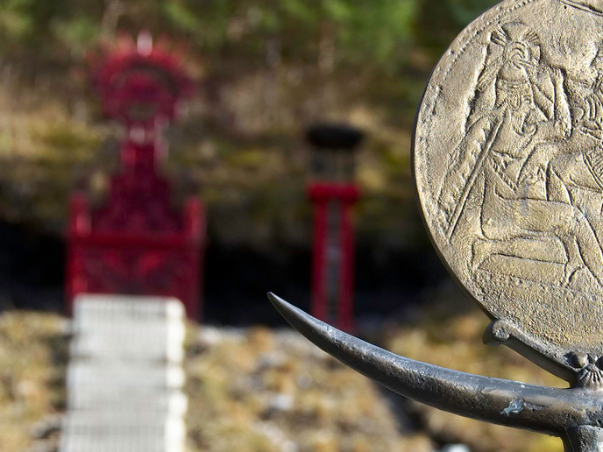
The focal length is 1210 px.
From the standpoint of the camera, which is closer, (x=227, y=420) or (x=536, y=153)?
(x=536, y=153)

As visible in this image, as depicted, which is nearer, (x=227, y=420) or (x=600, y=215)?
(x=600, y=215)

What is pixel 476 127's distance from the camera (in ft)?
7.35

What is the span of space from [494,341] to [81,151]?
33.7 ft

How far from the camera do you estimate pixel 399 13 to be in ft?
39.0

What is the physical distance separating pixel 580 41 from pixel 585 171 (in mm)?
261

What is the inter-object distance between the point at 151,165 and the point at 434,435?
353cm

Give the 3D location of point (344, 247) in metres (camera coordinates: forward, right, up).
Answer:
(9.78, 0.34, -0.17)

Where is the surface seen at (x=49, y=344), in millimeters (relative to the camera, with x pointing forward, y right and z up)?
(8607, -1735, -830)

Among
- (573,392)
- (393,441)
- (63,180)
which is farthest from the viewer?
(63,180)

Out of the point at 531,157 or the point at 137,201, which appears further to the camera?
the point at 137,201

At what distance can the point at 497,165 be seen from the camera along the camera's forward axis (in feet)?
7.28

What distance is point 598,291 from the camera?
7.12ft

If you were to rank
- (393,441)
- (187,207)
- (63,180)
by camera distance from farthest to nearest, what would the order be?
(63,180) → (187,207) → (393,441)

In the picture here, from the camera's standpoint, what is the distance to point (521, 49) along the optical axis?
2291 millimetres

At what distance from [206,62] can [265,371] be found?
5.47 meters

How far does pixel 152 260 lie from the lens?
9684 mm

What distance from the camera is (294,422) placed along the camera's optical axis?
7905 millimetres

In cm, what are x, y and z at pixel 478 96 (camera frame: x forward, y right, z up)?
(226, 33, 24)

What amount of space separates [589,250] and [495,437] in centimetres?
580

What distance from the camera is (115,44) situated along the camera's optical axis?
1219 centimetres

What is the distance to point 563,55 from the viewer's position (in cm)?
229

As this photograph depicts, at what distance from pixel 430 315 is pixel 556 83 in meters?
7.33
